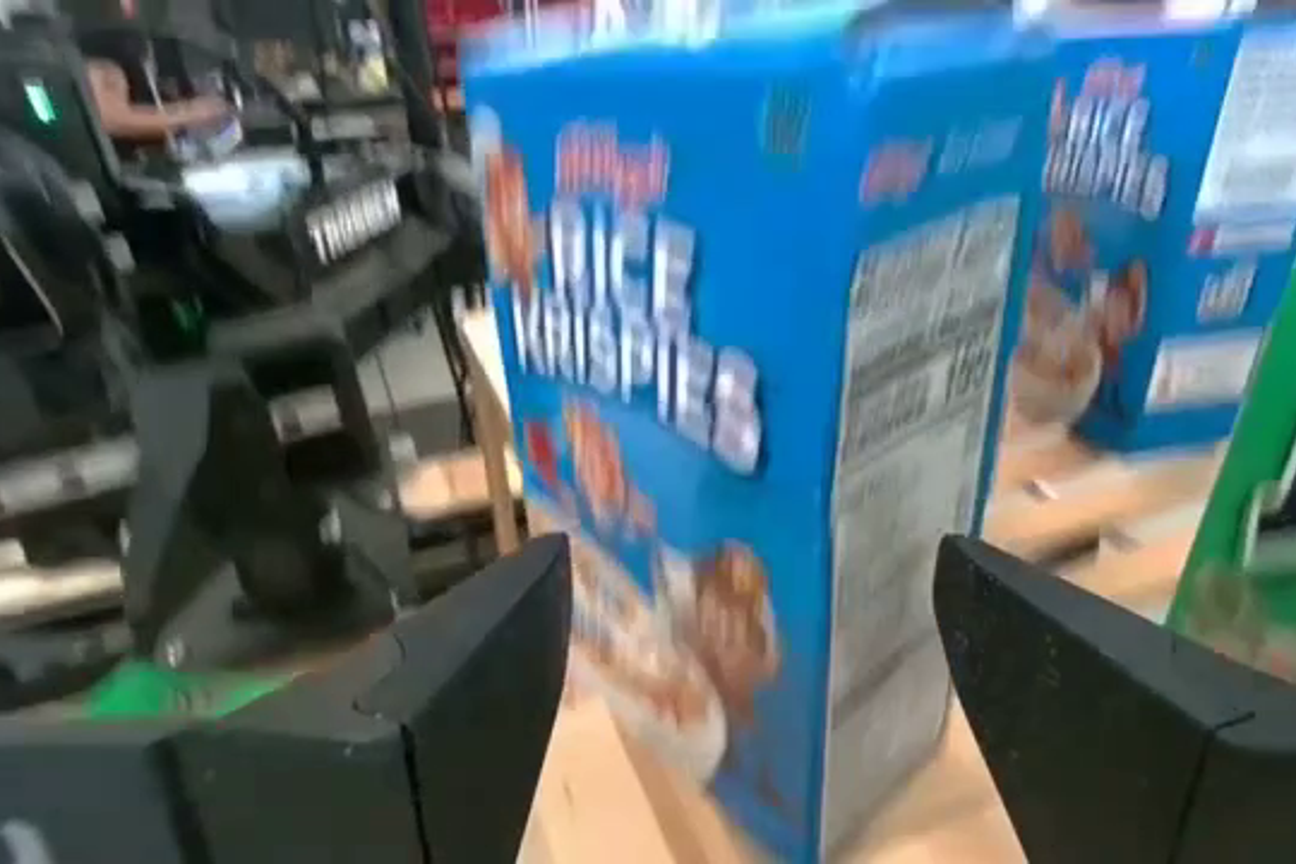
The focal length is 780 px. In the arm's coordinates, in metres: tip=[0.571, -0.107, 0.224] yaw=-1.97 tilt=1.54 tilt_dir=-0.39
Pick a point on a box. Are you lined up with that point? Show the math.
Box: pixel (764, 178)
Going straight down, the gripper lands at: (762, 569)
Offset right in the image ≈ 0.001 m
Offset up in the image ≈ -0.004 m
Image right, in the arm's axes = (cos(yaw), sin(yaw)) = (cos(-1.97), sin(-1.97)) = (-0.389, -0.921)
Image up, in the arm's axes = (-sin(yaw), cos(yaw)) = (0.921, -0.389)
Move = offset right × image right + offset up × image up = 0.001 × (-0.389, -0.921) + (-0.004) × (0.921, -0.389) = (-0.004, 0.001) m
Target = tip + move = (0.571, -0.107) + (-0.004, 0.001) = (0.567, -0.106) m
Length of the move = √((-0.004)² + 0.001²) = 0.004 m
Lined up (within 0.02 m)? 0.004 < 0.02, so yes
